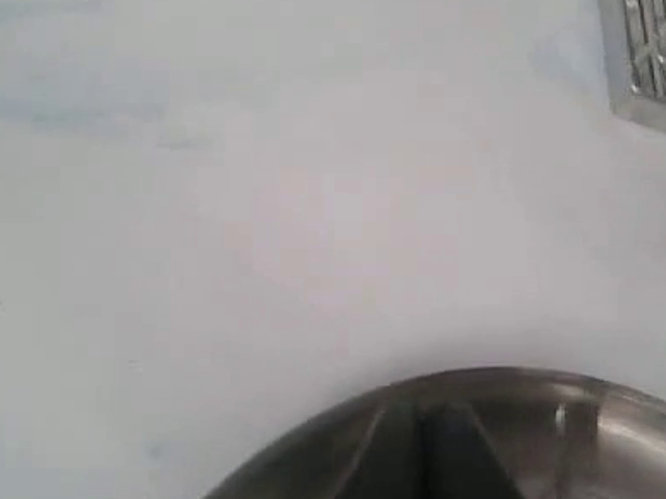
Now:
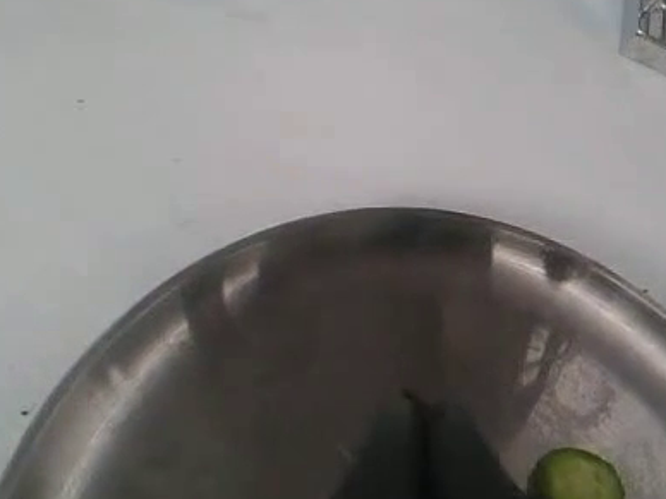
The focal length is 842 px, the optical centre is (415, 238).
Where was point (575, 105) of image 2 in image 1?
[578, 186]
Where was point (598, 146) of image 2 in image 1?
[613, 233]
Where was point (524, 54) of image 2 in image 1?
[511, 133]
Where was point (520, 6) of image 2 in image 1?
[495, 74]
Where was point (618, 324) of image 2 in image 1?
out of view
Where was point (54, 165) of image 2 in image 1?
out of view
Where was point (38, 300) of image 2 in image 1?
out of view
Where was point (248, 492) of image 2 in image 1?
out of view
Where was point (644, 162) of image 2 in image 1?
[665, 242]
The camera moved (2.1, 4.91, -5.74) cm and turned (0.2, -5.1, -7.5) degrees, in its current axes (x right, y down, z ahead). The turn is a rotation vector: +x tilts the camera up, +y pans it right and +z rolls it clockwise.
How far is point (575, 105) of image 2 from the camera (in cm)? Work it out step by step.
Same point in image 1: (578, 186)
Lens distortion: small
Corrected for the turn = (578, 186) rotated by (-0.2, 5.1, 7.5) degrees = (662, 215)
Disparity in y = 215 - 105 = 110 px
Pixels from centre = 215 - 238 = -23 px
Depth = (focal length * move down - pixels from centre * move ahead) / disparity = (842 * 4.91 - (-23) * (-5.74)) / 110 = (4134.22 - 132.02) / 110 = 4002.2 / 110 = 36.4 cm
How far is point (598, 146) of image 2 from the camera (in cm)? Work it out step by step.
Same point in image 1: (613, 233)
Lens distortion: small
Corrected for the turn = (613, 233) rotated by (-0.2, 5.1, 7.5) degrees = (693, 267)
Disparity in y = 267 - 146 = 121 px
Pixels from centre = 267 - 238 = 29 px
Depth = (focal length * move down - pixels from centre * move ahead) / disparity = (842 * 4.91 - 29 * (-5.74)) / 121 = (4134.22 - (-166.46)) / 121 = 4300.68 / 121 = 35.5 cm
